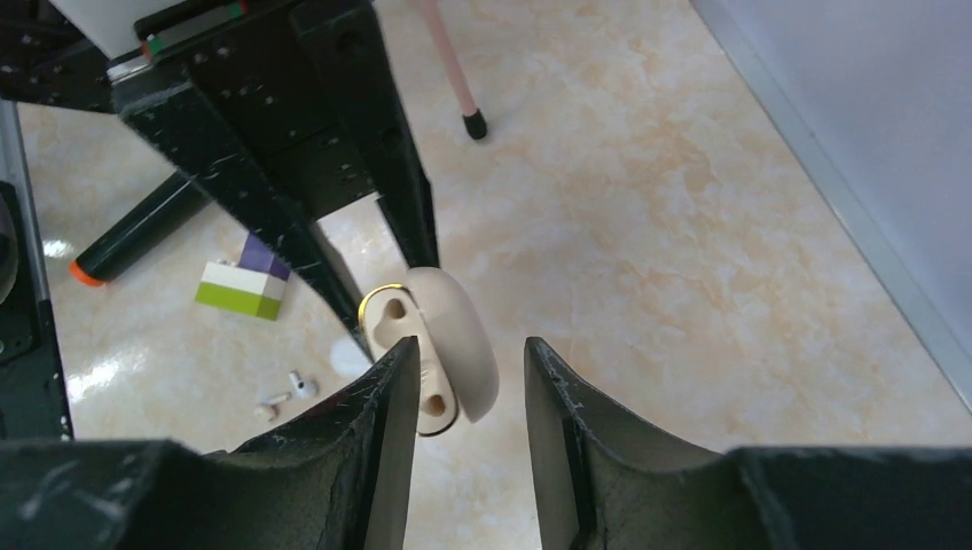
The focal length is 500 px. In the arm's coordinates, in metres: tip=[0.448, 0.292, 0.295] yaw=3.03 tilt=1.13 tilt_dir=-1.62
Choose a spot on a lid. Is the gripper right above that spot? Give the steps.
Lid: pixel (468, 332)
Going straight down, the gripper lands at: (516, 385)
Offset right in the image ~ -0.003 m
Offset up in the image ~ 0.006 m
Image right, in the arm's axes = (cos(yaw), sin(yaw)) = (cos(3.03), sin(3.03)) = (-0.994, 0.111)
Image up, in the arm's axes = (-sin(yaw), cos(yaw)) = (-0.111, -0.994)
Move = offset right * image right + offset up * image up = -0.003 * (-0.994, 0.111) + 0.006 * (-0.111, -0.994) = (0.002, -0.006) m
Target = tip + move = (0.448, 0.292) + (0.002, -0.006) = (0.450, 0.286) m
Distance to move = sqrt(0.002**2 + (-0.006)**2) = 0.006 m
Lined up (within 0.02 m)? 0.006 < 0.02, so yes
